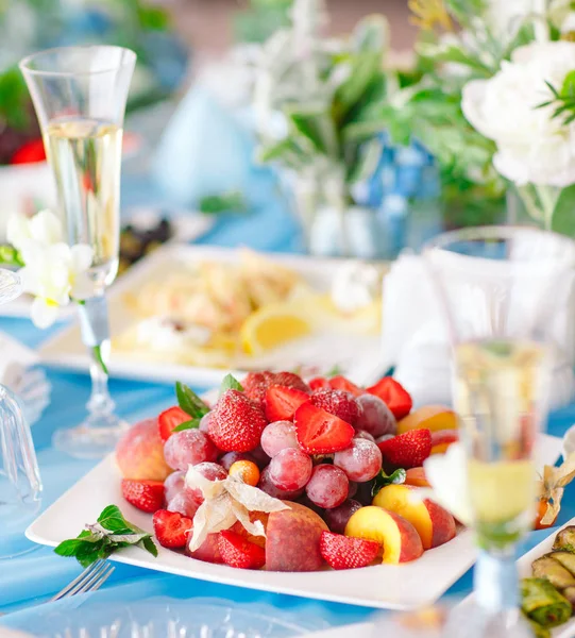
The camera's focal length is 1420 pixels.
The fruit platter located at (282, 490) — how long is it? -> ~27.1 cm
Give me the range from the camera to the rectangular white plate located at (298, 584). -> ~75.7 cm
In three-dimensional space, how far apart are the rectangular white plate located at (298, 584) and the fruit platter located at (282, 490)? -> ~6.2 cm
